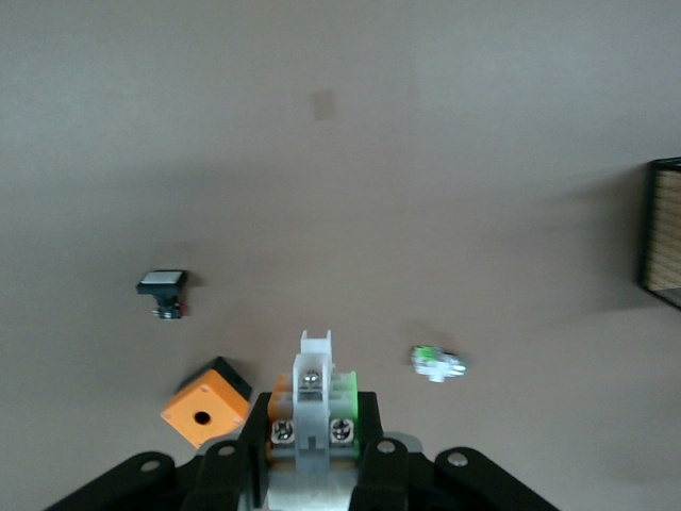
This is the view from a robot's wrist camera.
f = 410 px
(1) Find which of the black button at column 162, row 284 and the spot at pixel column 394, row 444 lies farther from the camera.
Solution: black button at column 162, row 284
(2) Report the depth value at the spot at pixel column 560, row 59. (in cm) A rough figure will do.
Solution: 43
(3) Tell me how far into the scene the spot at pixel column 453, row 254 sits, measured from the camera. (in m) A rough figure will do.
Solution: 0.50
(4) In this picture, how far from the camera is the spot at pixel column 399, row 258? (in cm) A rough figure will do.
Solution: 50
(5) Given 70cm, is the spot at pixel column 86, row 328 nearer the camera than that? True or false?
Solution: True.
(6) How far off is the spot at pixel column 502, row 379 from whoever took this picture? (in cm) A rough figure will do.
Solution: 56
